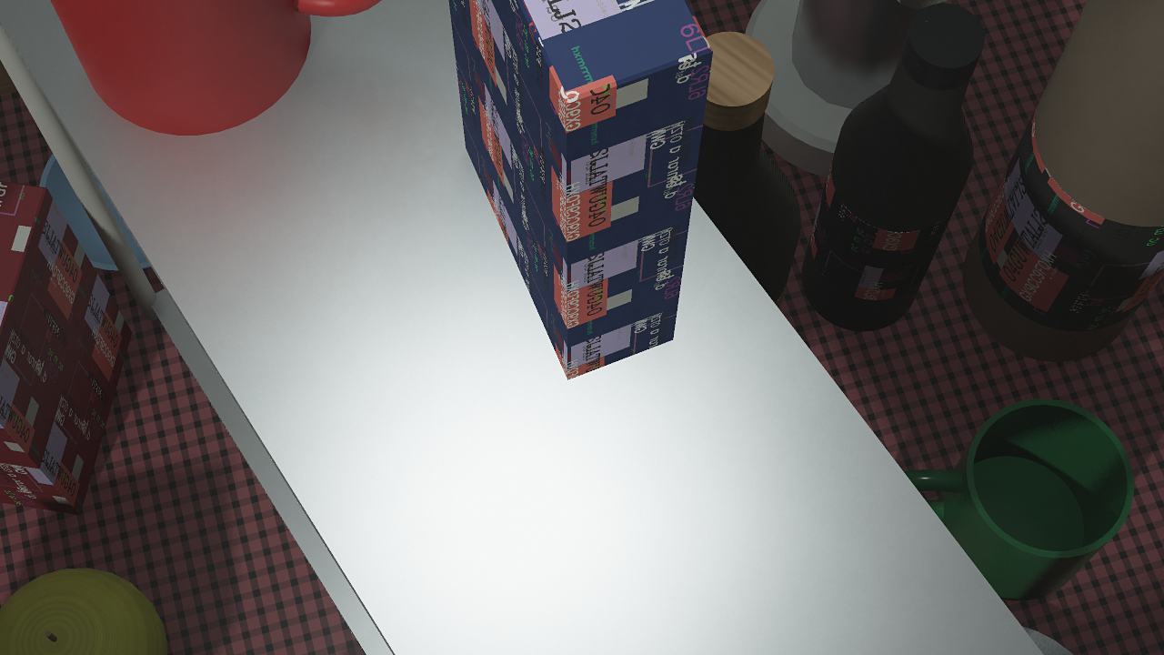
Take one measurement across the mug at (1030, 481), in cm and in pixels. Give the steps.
True size ≈ 7.6 cm
Edges: (985, 422), (1090, 559)
Apparent size = √((1090 − 985)² + (559 − 422)²) = 173 px
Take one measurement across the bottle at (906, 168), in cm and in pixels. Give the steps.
True size ≈ 5.8 cm
Edges: (838, 140), (961, 192)
Apparent size = √((961 − 838)² + (192 − 140)²) = 134 px
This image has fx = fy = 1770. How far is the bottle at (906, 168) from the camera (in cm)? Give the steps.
Distance = focal length × true size / apparent size = 1770 × 5.8 / 134 = 76.6 cm
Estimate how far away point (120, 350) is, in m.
0.88
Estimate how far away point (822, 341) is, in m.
0.90
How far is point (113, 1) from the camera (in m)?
0.51
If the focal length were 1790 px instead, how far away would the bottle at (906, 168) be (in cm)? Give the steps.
Distance = focal length × true size / apparent size = 1790 × 5.8 / 134 = 77.5 cm
